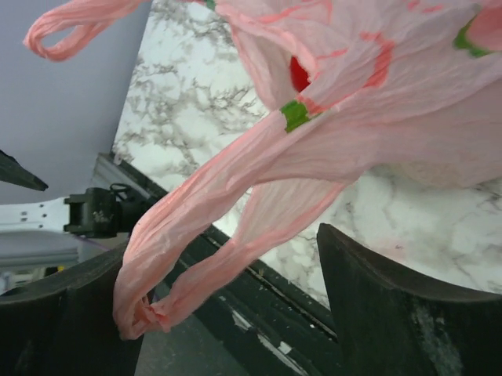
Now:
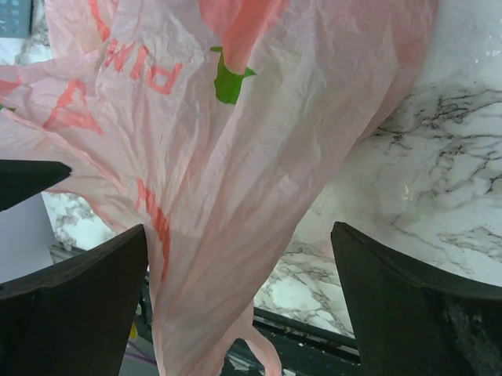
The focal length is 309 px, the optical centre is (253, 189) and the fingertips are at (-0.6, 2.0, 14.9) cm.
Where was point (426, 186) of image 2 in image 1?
[498, 242]
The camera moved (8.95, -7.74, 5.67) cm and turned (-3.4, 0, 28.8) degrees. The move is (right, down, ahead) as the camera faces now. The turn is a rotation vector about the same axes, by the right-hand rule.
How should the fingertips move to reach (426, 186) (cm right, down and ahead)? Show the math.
In image 1: (498, 242)
Lens distortion: small
Corrected for the turn = (498, 242) rotated by (3.4, 0, -28.8) degrees = (490, 100)
Disparity in y = 100 - 186 = -86 px
Pixels from centre = 100 - 189 = -89 px
Depth = (focal length × move down - pixels from centre × move ahead) / disparity = (309 × (-7.74) - (-89) × 5.67) / (-86) = (-2391.66 - (-504.63)) / (-86) = -1887.03 / (-86) = 21.9 cm
Right of the camera ≈ 12.4 cm
Down from the camera ≈ -0.3 cm
Offset = (right, down, depth) - fingertips = (12.4, -0.3, 21.9) - (-0.6, 2.0, 14.9) = (13.0, -2.3, 7.0) cm
Between the fingers? no
